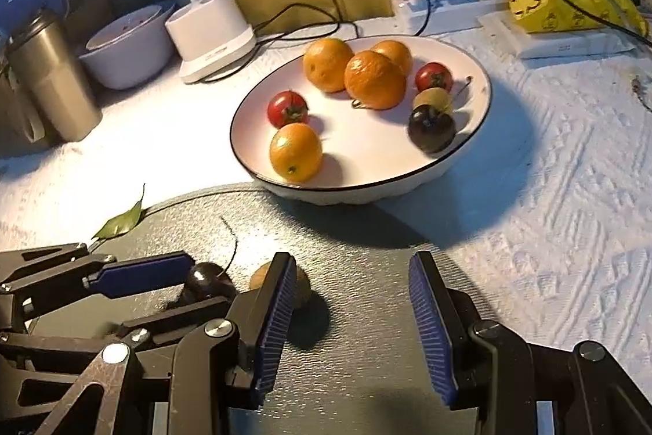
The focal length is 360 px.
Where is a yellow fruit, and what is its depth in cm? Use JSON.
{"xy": [297, 145], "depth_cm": 20.3}
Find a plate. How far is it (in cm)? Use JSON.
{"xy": [371, 155], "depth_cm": 22.3}
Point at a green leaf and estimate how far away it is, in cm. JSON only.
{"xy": [126, 221], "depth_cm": 22.7}
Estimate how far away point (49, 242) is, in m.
0.230
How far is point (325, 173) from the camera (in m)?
0.219
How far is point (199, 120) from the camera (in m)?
0.315
